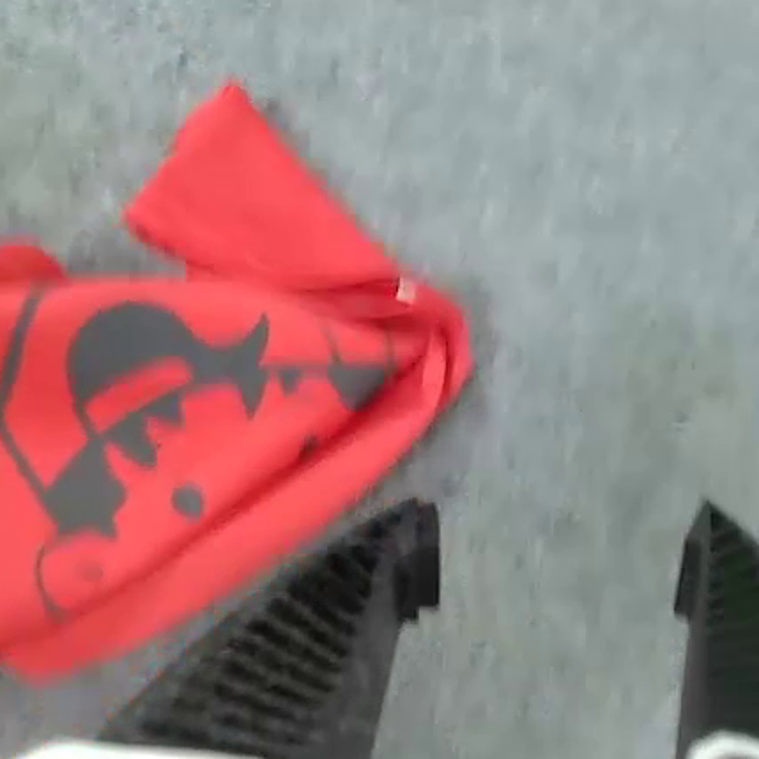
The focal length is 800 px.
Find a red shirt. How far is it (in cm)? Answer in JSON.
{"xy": [160, 430], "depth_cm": 24.5}
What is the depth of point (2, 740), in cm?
25.7
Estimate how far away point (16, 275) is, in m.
0.252
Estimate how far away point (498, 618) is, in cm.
31.2
